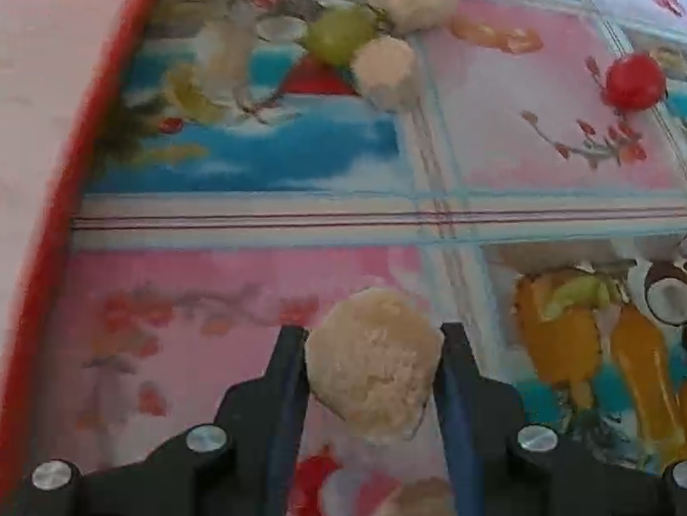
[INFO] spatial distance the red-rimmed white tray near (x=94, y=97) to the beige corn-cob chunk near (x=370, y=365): 11.9 cm.
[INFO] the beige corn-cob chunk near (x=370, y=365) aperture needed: 2.8 cm.
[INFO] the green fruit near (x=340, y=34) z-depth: 19.9 cm.
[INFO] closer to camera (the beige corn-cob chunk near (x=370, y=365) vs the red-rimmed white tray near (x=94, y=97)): The beige corn-cob chunk.
